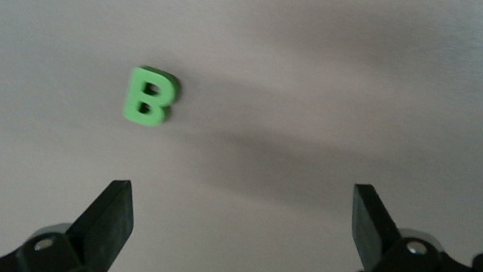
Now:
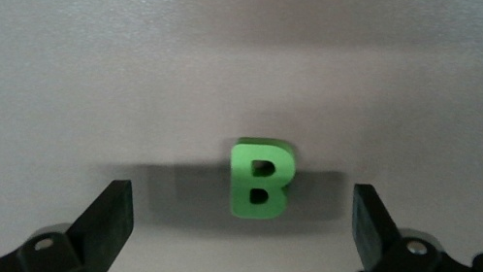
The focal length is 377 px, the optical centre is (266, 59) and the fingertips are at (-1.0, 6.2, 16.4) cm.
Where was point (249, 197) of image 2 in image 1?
[137, 106]
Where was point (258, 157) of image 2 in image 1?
[149, 81]
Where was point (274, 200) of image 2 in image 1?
[154, 114]
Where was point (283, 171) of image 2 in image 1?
[165, 95]
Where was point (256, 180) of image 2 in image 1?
[143, 95]
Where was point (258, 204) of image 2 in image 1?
[142, 113]
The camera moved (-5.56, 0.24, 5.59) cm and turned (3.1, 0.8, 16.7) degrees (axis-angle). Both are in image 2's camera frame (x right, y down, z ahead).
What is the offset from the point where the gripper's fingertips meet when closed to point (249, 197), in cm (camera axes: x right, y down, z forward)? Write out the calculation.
Match in image 1: (137, 106)
Lens distortion: small
Without the rotation = (137, 106) rotated by (-3.1, -0.8, -16.7) degrees = (152, 163)
Disparity in x = 152 − 249 = -97 px
Pixels from centre = 152 − 266 = -114 px
Depth = (focal length × move right − pixels from centre × move ahead) / disparity = (377 × (-5.56) − (-114) × 5.59) / (-97) = (-2096.12 − (-637.26)) / (-97) = -1458.86 / (-97) = 15.0 cm
Right of the camera = (x − centre x) × depth / focal length = (249 − 266) × 15.0 / 377 = -0.7 cm
Down from the camera = (y − centre y) × depth / focal length = (197 − 59) × 15.0 / 377 = 5.5 cm
Offset = (right, down, depth) − fingertips = (-0.7, 5.5, 15.0) − (-1.0, 6.2, 16.4) = (0.3, -0.7, -1.4) cm
Between the fingers? yes
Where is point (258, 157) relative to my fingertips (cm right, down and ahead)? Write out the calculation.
Match in image 1: (149, 81)
Lens distortion: small
Without the rotation = (149, 81) rotated by (-3.1, -0.8, -16.7) degrees = (157, 135)
Disparity in x = 157 − 258 = -101 px
Pixels from centre = 157 − 266 = -109 px
Depth = (focal length × move right − pixels from centre × move ahead) / disparity = (377 × (-5.56) − (-109) × 5.59) / (-101) = (-2096.12 − (-609.31)) / (-101) = -1486.81 / (-101) = 14.7 cm
Right of the camera = (x − centre x) × depth / focal length = (258 − 266) × 14.7 / 377 = -0.3 cm
Down from the camera = (y − centre y) × depth / focal length = (157 − 59) × 14.7 / 377 = 3.8 cm
Offset = (right, down, depth) − fingertips = (-0.3, 3.8, 14.7) − (-1.0, 6.2, 16.4) = (0.7, -2.4, -1.7) cm
Between the fingers? no
